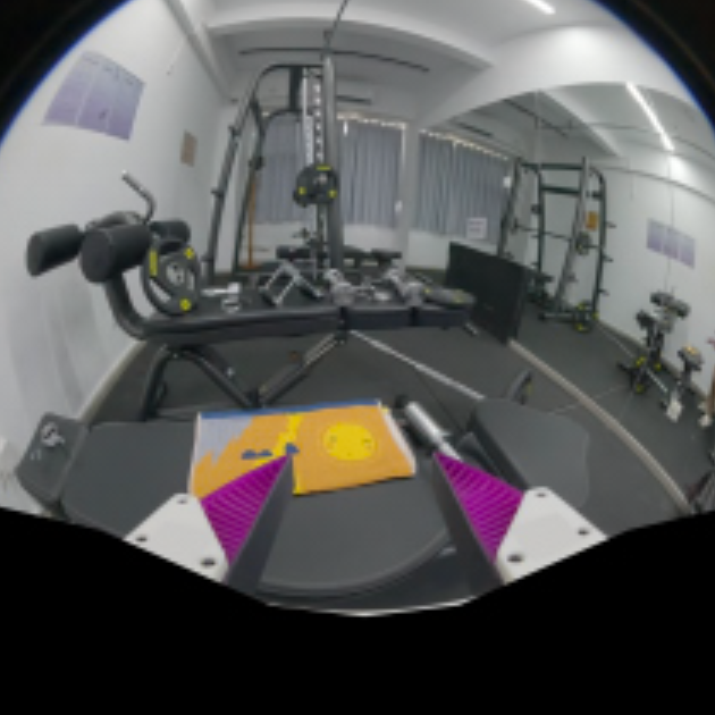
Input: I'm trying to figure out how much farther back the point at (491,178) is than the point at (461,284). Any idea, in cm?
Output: Approximately 151 cm.
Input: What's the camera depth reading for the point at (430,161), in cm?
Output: About 416 cm from the camera.
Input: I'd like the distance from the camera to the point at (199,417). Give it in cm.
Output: That's 51 cm.
